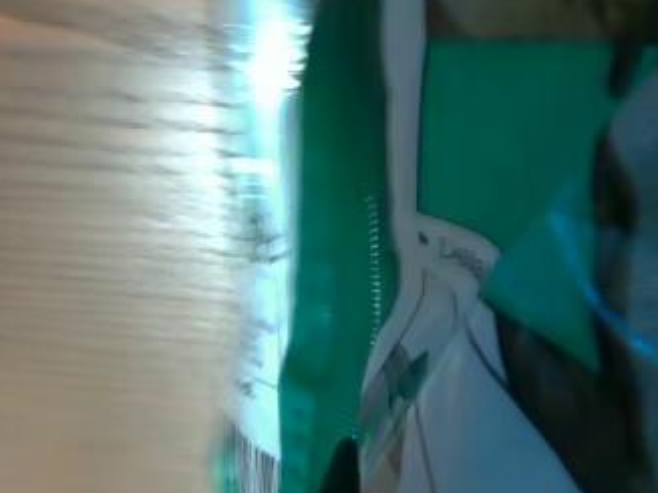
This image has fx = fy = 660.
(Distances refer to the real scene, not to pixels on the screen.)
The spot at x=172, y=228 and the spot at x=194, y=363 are four centimetres apart.
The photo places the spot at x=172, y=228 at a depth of fifteen centimetres.
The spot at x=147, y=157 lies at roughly fourteen centimetres from the camera.
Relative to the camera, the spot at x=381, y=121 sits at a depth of twelve centimetres.
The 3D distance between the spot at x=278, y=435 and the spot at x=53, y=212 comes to nine centimetres.
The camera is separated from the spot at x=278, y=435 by nineteen centimetres.
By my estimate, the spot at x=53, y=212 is fifteen centimetres from the camera.
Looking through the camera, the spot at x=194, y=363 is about seventeen centimetres away.
